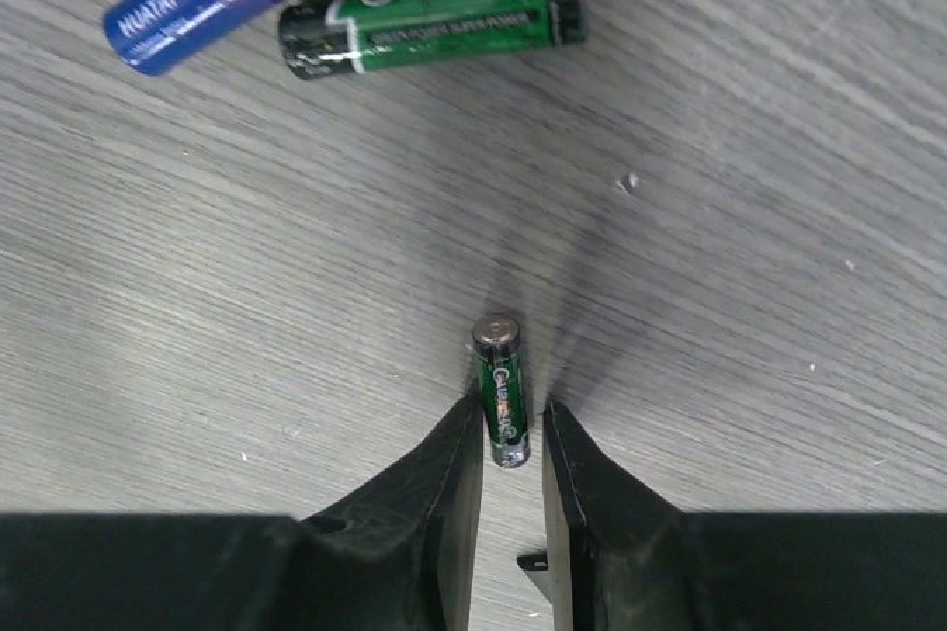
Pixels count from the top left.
From the jaws, how far left or right is the green battery near (496, 329)?

Maybe 0.1 inches to the left.

you're the gripper. is the blue battery near (158, 28) less than 2 inches from your fingertips? Answer yes or no.

No.

